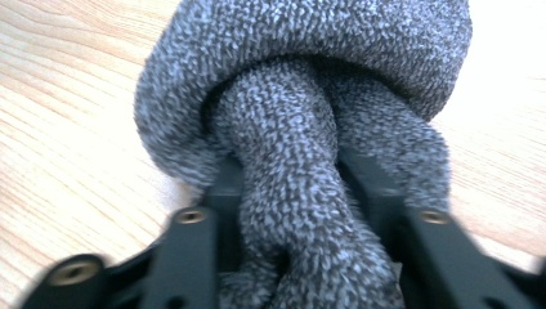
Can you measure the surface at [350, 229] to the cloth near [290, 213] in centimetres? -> Roughly 1.5 cm.
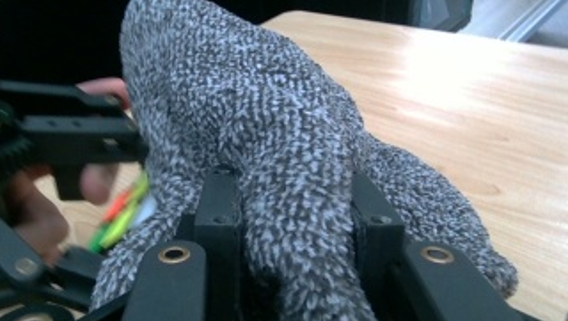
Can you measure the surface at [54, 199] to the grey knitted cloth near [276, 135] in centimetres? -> Roughly 32.8 cm.
